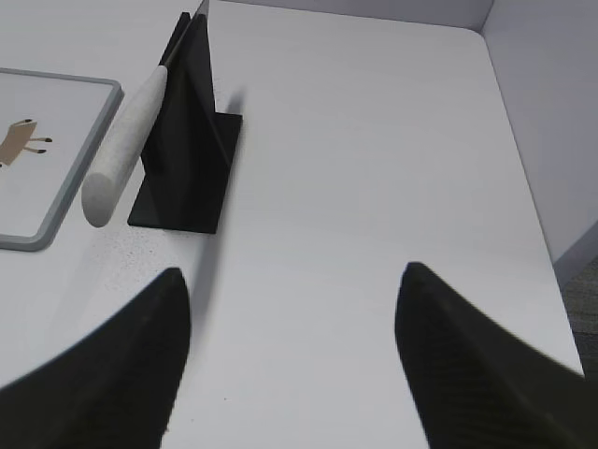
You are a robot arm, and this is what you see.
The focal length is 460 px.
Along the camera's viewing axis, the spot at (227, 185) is 17 inches out.
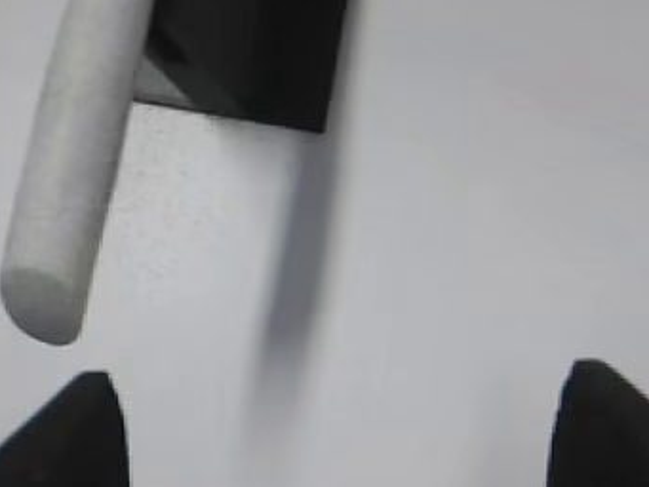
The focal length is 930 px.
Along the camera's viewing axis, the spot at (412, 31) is 14 inches out.
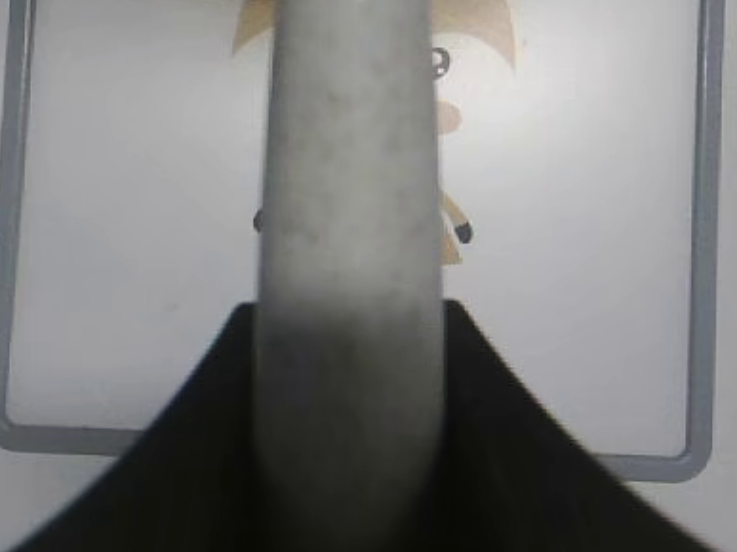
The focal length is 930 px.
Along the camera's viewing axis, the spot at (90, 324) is 12 inches out.
